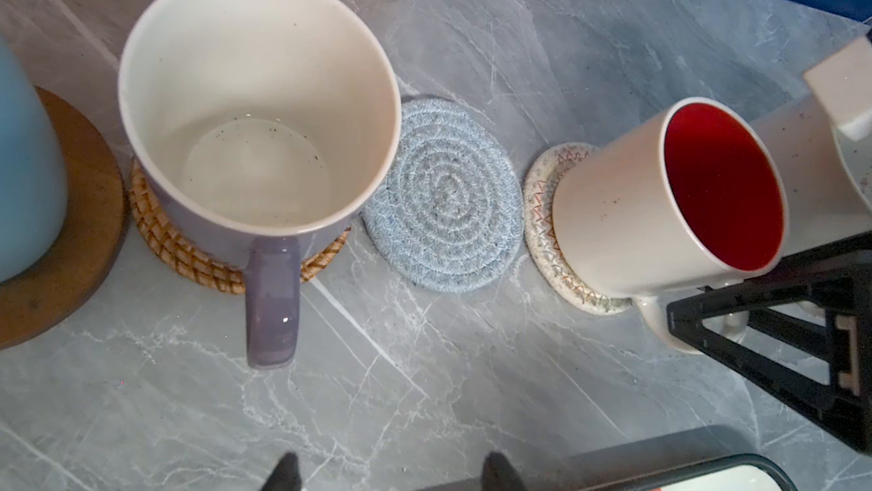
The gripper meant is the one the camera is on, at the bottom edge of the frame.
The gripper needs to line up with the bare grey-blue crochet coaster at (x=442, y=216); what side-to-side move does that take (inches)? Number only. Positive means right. 1.2
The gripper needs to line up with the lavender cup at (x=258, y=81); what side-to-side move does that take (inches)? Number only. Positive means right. -2.3
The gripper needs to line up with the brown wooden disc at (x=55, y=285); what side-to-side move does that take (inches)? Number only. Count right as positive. -5.3
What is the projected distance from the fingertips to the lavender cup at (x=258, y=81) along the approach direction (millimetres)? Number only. 142
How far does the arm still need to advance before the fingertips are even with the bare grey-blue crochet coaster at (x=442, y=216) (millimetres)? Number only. 165
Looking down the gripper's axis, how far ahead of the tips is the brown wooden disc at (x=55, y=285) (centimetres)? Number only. 9.0
